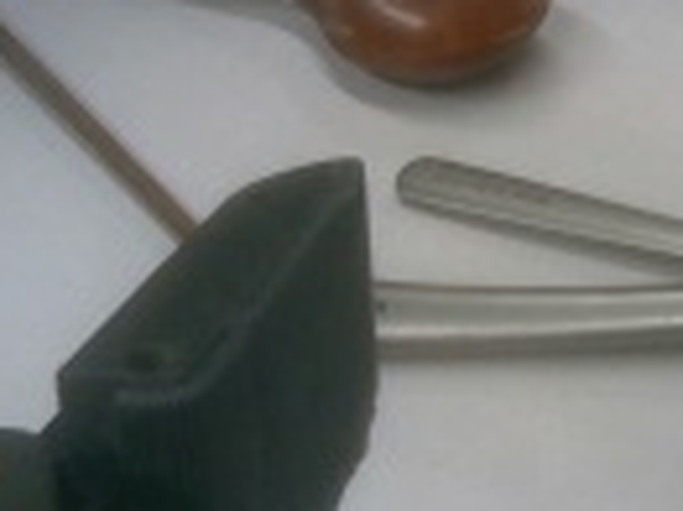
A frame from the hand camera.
Q1. Which is farther away in this picture, the spot at pixel column 305, row 96 or the spot at pixel column 570, row 351? Answer in a sentence.
A1. As for the spot at pixel column 305, row 96 and the spot at pixel column 570, row 351, the farther away is the spot at pixel column 305, row 96.

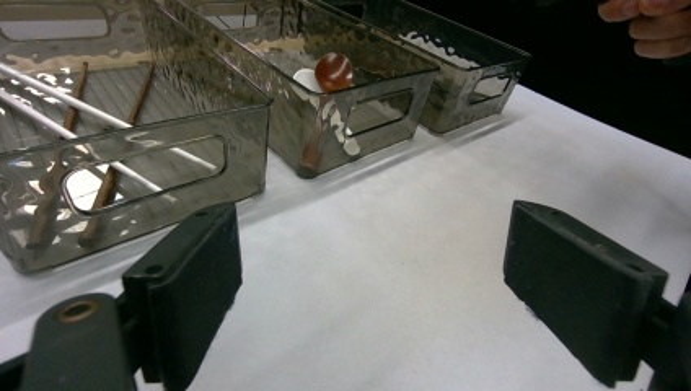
Q2. Which is farther away in this picture, the spot at pixel column 316, row 342 or the spot at pixel column 255, row 215? Answer in a sentence.
A2. As for the spot at pixel column 316, row 342 and the spot at pixel column 255, row 215, the farther away is the spot at pixel column 255, row 215.

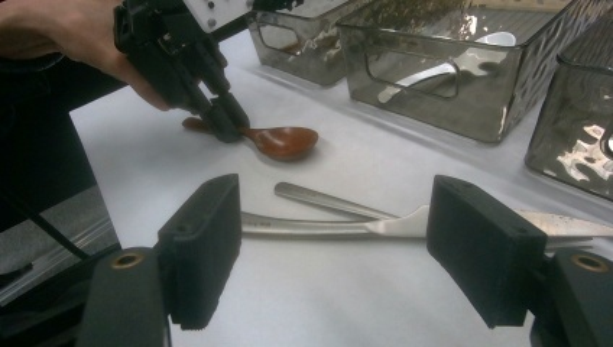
Q3. Which is farther away in this picture, the spot at pixel column 87, row 106 or the spot at pixel column 87, row 239? Answer in a sentence.
A3. As for the spot at pixel column 87, row 106 and the spot at pixel column 87, row 239, the farther away is the spot at pixel column 87, row 239.

